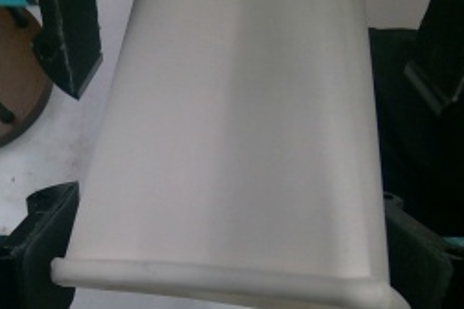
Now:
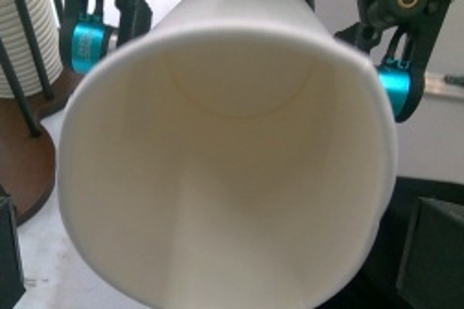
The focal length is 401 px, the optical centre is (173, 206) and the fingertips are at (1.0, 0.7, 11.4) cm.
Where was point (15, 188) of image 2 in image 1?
[9, 91]
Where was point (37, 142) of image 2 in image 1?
[26, 33]
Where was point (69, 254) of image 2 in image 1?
[78, 162]
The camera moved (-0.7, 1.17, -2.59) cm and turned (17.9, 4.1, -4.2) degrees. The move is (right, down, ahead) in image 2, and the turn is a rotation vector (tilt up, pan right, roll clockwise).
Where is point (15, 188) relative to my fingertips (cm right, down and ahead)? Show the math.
In image 1: (9, 91)
Lens distortion: small
Without the rotation = (9, 91) rotated by (-17.9, -4.1, 4.2) degrees = (-13, 205)
Disparity in x = -13 - 15 = -28 px
Pixels from centre = -13 - 173 = -186 px
Depth = (focal length * move right - pixels from centre * move ahead) / disparity = (401 * (-0.7) - (-186) * (-2.59)) / (-28) = (-280.7 - 481.74) / (-28) = -762.44 / (-28) = 27.2 cm
Right of the camera = (x - centre x) * depth / focal length = (15 - 173) * 27.2 / 401 = -10.7 cm
Down from the camera = (y - centre y) * depth / focal length = (188 - 206) * 27.2 / 401 = -1.2 cm
Offset = (right, down, depth) - fingertips = (-10.7, -1.2, 27.2) - (1.0, 0.7, 11.4) = (-11.7, -1.9, 15.8) cm
If I closed now, would that point be between the fingertips? no
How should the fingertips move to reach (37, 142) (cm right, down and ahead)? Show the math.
In image 1: (26, 33)
Lens distortion: small
Without the rotation = (26, 33) rotated by (-17.9, -4.1, 4.2) degrees = (14, 155)
Disparity in x = 14 - 37 = -23 px
Pixels from centre = 14 - 173 = -159 px
Depth = (focal length * move right - pixels from centre * move ahead) / disparity = (401 * (-0.7) - (-159) * (-2.59)) / (-23) = (-280.7 - 411.81) / (-23) = -692.51 / (-23) = 30.1 cm
Right of the camera = (x - centre x) * depth / focal length = (37 - 173) * 30.1 / 401 = -10.2 cm
Down from the camera = (y - centre y) * depth / focal length = (142 - 206) * 30.1 / 401 = -4.8 cm
Offset = (right, down, depth) - fingertips = (-10.2, -4.8, 30.1) - (1.0, 0.7, 11.4) = (-11.2, -5.5, 18.7) cm
If I closed now, would that point be between the fingertips? no
